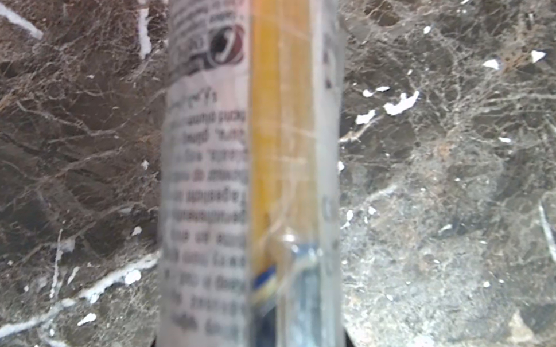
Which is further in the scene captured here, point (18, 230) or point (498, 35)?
point (498, 35)

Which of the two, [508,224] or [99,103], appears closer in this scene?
[99,103]

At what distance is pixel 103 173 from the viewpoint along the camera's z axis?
19.3cm

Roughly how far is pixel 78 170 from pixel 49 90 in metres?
0.04

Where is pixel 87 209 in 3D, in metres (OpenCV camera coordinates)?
(-0.096, 0.016, 0.192)

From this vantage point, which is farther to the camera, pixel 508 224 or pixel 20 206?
pixel 508 224

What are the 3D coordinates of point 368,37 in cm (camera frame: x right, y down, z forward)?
(5.0, -7.2, 21.2)

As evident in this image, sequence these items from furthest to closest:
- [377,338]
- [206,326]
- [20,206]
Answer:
[377,338], [20,206], [206,326]

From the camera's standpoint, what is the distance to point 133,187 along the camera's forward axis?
195 millimetres

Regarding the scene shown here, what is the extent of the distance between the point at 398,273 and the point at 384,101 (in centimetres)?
8.5

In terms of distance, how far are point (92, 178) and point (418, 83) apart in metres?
0.18

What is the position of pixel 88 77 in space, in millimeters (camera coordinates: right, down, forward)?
(-99, -47, 190)

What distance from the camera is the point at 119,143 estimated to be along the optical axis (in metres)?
0.19

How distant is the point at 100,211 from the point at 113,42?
0.08m

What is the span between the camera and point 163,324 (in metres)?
0.06

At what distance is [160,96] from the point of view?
19.6 cm

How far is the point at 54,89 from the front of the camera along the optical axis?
188mm

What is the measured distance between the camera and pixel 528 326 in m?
0.23

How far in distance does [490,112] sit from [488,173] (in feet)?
0.10

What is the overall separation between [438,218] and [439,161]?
0.03 meters

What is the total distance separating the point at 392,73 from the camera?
0.21 meters

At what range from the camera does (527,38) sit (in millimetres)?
225

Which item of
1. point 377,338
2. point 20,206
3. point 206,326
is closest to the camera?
point 206,326
